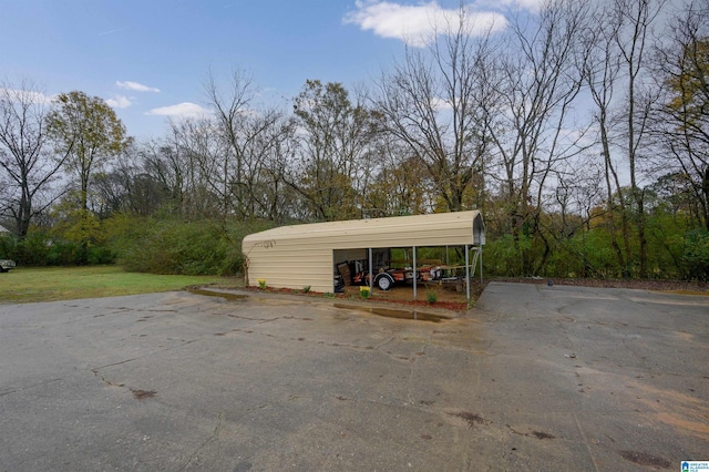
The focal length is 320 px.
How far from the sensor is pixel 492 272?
14.7 meters

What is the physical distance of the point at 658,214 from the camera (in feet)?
39.1

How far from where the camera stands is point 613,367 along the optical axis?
4055 mm

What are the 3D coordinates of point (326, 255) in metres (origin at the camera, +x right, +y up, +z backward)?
(-0.92, -0.63, -10.29)

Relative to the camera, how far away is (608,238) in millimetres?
12906

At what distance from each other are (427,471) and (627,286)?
1230cm

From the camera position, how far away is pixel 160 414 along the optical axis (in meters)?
2.95

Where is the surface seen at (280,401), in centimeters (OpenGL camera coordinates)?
(-75, -168, -319)

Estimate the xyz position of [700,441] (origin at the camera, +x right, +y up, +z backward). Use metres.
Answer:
(2.70, -1.60, -2.46)

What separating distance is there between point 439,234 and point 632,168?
10164 millimetres

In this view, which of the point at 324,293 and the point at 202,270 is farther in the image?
the point at 202,270

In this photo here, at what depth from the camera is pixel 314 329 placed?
20.0 ft

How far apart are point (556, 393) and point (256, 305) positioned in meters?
7.31

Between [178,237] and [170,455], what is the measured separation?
1817cm

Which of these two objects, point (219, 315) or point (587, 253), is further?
point (587, 253)

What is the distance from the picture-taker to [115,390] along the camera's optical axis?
3.50 meters

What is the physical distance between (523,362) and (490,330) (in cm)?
170

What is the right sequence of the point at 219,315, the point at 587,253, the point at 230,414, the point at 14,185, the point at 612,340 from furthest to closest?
the point at 14,185, the point at 587,253, the point at 219,315, the point at 612,340, the point at 230,414

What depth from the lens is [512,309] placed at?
7.65 meters

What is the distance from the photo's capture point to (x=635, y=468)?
2150 millimetres

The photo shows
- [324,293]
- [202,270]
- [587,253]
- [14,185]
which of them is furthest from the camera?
[14,185]

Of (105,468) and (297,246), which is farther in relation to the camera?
(297,246)

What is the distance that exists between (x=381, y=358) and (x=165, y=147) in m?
27.0
